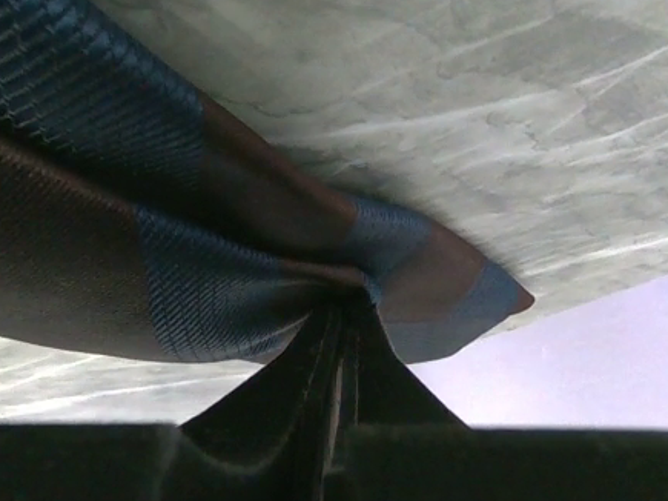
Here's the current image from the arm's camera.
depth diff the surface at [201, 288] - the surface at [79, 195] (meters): 0.030
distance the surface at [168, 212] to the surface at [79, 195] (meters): 0.013
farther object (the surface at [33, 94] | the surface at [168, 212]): surface at [168, 212]
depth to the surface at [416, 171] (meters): 0.103
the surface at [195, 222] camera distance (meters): 0.101
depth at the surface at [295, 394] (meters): 0.089
